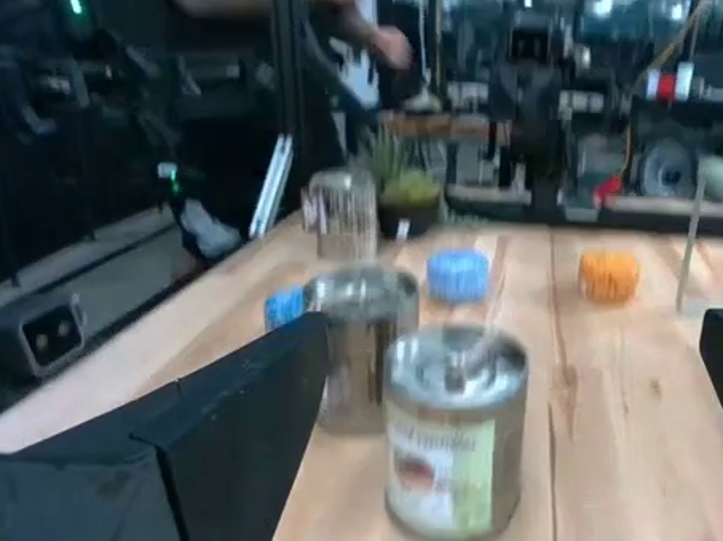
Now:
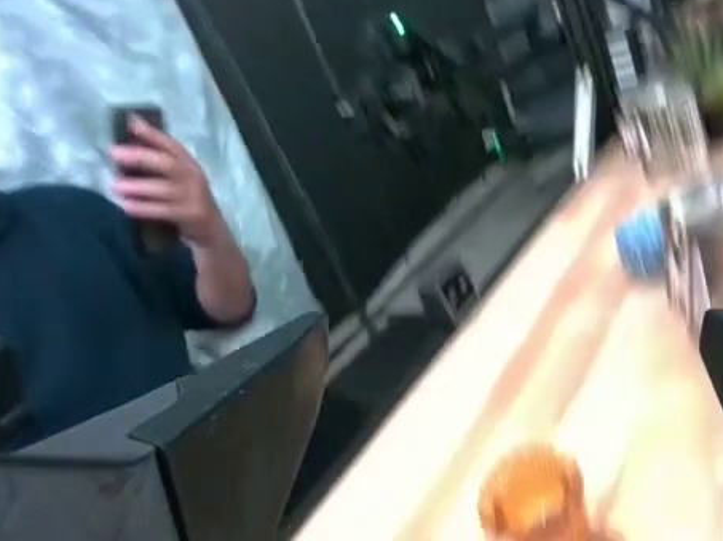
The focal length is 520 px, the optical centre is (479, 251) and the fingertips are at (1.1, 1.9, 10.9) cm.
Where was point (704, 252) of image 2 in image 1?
[332, 336]
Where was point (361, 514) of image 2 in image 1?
out of view
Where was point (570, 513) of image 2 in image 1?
out of view
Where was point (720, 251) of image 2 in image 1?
[346, 337]
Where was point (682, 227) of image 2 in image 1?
[319, 309]
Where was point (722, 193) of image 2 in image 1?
[362, 285]
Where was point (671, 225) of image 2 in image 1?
[310, 305]
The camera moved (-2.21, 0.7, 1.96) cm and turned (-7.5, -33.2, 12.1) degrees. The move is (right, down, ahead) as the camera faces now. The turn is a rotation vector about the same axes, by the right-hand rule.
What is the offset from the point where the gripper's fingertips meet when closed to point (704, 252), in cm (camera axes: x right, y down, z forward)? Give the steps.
In image 1: (332, 336)
Lens distortion: small
With the camera's turn undone = (332, 336) rotated by (7.5, 33.2, -12.1) degrees = (654, 263)
Disparity in x = 654 − 704 = -50 px
Pixels from centre = 654 − 479 = 175 px
Depth = (focal length × move right − pixels from centre × move ahead) ÷ disparity = (520 × (-2.21) − 175 × 1.96) ÷ (-50) = (-1149.2 − 343) ÷ (-50) = -1492.2 ÷ (-50) = 29.8 cm
Right of the camera = (x − centre x) × depth ÷ focal length = (704 − 479) × 29.8 ÷ 520 = 12.9 cm
Down from the camera = (y − centre y) × depth ÷ focal length = (252 − 251) × 29.8 ÷ 520 = 0.1 cm
From the fingertips = (right, down, depth) − fingertips = (12.9, 0.1, 29.8) − (1.1, 1.9, 10.9) = (11.8, -1.8, 18.9) cm
If I closed now, would that point be between the fingertips? no
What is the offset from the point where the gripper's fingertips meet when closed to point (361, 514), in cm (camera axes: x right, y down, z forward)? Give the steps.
In image 1: out of view, so can't triangulate
Estimated depth ≈ 31.7 cm
Right of the camera ≈ -7.3 cm
Down from the camera ≈ 16.2 cm
From the fingertips = (right, down, depth) − fingertips = (-7.3, 16.2, 31.7) − (1.1, 1.9, 10.9) = (-8.4, 14.3, 20.8) cm
If I closed now, would that point be between the fingertips? no
